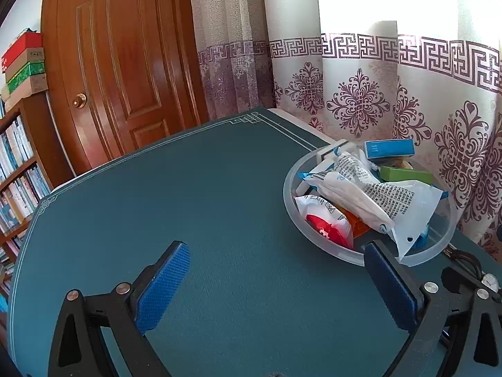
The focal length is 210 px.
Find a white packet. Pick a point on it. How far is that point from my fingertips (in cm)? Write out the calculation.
Where the fingertips would meet: at (278, 236), depth ≈ 13.1 cm
White packet: at (310, 204), depth ≈ 20.6 cm
Ahead = object depth - fingertip depth = 20.6 - 13.1 = 7.5 cm
Right of the fingertips ≈ 3.1 cm
Down from the fingertips ≈ -1.1 cm
Straight-line distance = sqrt(ahead^2 + right^2 + down^2) = sqrt(7.5^2 + 3.1^2 + (-1.1)^2) = 8.2 cm
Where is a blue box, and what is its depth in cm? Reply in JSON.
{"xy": [379, 148], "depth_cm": 22.4}
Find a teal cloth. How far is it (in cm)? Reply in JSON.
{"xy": [262, 303], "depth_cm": 17.7}
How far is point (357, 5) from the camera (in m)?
0.27
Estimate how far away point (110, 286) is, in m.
0.18
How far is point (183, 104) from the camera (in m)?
0.92
